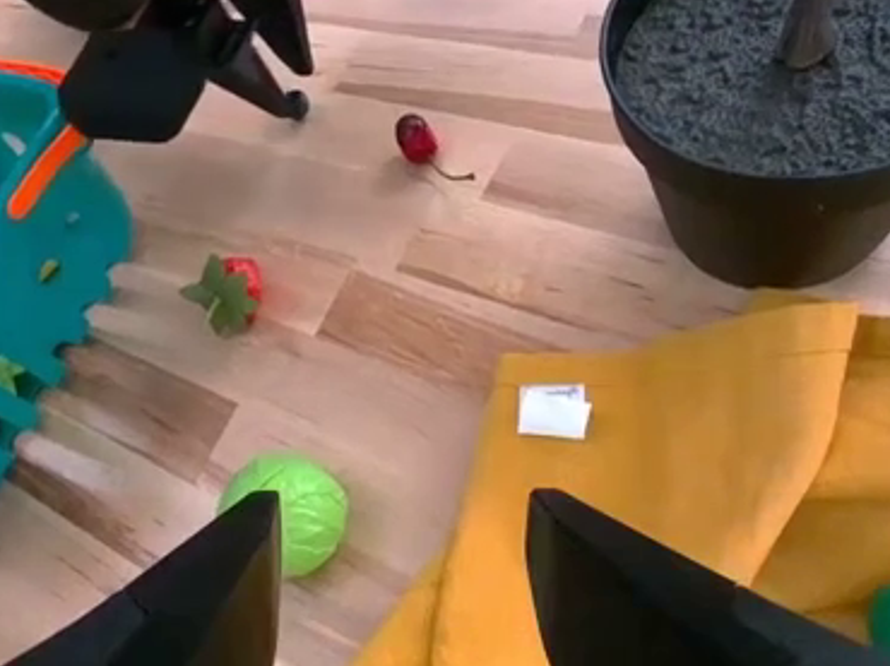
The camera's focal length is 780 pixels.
### Set the gripper width for the strawberry at x=224, y=292: how wide is it (m)?
Somewhere near 0.032m.

### How far off is the plant pot at x=782, y=232 from the small green toy at x=280, y=472 (m)?
They're about 0.194m apart.

